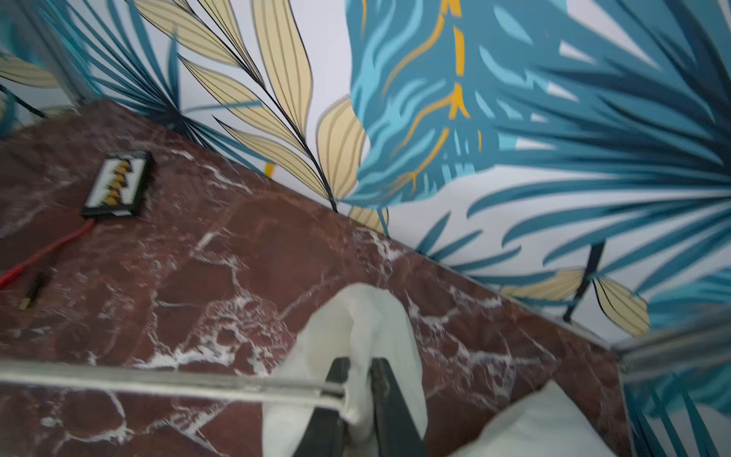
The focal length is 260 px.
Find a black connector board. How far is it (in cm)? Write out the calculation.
Location: (115, 195)
Edges: (96, 179), (142, 192)
Apparent size = sqrt((142 - 96)^2 + (192 - 179)^2) = 48 px
Real size ≈ 7.8 cm
Distance from the camera = focal length * real size / apparent size = 260 * 7.8 / 48 = 42.2 cm
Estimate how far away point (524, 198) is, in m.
0.336
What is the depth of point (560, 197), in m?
0.316
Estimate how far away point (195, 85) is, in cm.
44.4
